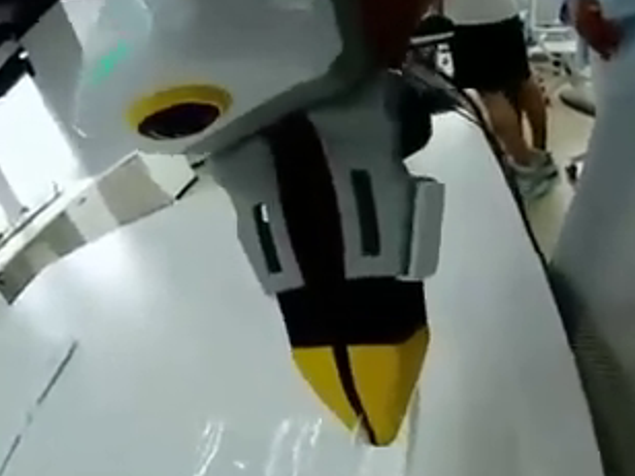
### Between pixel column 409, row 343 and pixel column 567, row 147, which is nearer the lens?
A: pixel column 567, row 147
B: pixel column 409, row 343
B

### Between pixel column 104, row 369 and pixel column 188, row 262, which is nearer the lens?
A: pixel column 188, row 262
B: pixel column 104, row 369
B

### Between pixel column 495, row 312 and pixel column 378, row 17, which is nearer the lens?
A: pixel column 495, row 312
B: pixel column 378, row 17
B

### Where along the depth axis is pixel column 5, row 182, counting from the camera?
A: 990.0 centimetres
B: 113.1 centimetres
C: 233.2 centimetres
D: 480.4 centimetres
D

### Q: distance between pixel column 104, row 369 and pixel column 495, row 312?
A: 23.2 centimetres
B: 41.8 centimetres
B

